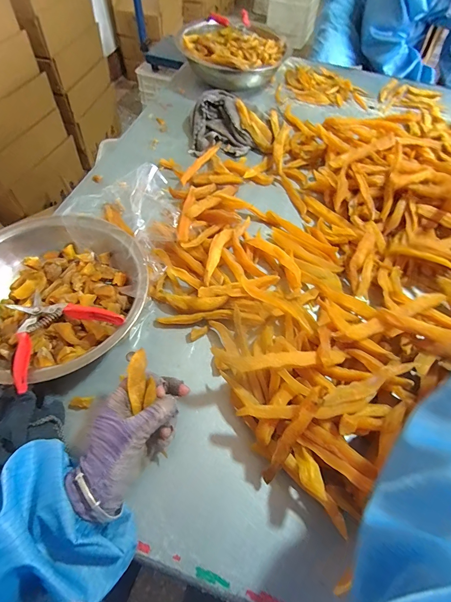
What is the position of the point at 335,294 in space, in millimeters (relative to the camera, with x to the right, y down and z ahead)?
(171, -10, 488)

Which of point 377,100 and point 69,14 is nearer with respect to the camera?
point 377,100

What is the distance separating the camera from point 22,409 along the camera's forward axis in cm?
36.3

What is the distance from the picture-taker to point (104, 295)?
0.46 meters

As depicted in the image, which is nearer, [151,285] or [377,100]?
[151,285]

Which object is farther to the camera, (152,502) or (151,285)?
(151,285)

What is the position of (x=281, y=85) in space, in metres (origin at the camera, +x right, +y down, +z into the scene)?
(0.153, -0.583, 0.851)

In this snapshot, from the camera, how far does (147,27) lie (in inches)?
82.83

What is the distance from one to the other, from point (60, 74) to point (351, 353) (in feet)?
5.77

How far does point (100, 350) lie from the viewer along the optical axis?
0.38 m

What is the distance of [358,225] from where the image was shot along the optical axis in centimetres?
55.5

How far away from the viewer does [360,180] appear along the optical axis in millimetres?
564

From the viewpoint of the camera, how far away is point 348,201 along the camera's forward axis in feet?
1.89

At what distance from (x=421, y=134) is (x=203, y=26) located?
0.68 metres

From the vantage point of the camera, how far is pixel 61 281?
0.48 meters

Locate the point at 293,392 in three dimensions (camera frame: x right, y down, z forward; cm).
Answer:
(8.4, 11.2, 38.8)

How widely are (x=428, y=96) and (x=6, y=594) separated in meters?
1.22

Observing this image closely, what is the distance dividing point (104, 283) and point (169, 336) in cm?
12.6

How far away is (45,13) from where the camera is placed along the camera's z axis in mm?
1326

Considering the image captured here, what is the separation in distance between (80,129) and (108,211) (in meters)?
1.31

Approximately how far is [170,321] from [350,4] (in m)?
1.20

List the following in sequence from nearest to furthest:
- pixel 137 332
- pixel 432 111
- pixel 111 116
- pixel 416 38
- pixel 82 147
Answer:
pixel 137 332 → pixel 432 111 → pixel 416 38 → pixel 82 147 → pixel 111 116

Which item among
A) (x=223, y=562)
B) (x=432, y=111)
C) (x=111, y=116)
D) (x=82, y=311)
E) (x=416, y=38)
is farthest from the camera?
(x=111, y=116)
